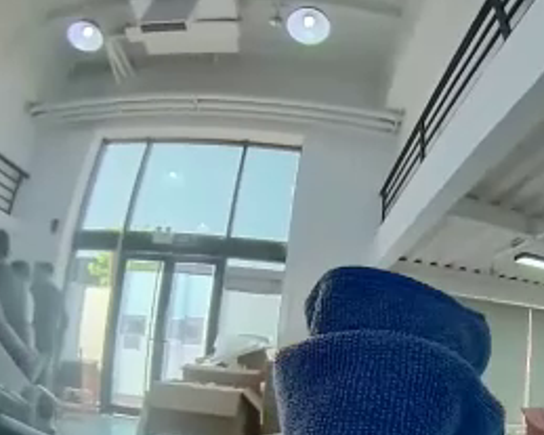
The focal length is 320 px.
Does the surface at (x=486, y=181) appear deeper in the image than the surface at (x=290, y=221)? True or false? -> False.
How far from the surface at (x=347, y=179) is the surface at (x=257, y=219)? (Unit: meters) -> 1.47 m.
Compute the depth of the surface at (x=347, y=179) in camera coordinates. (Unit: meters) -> 4.82 m.
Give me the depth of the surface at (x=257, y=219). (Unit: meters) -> 4.97 m.
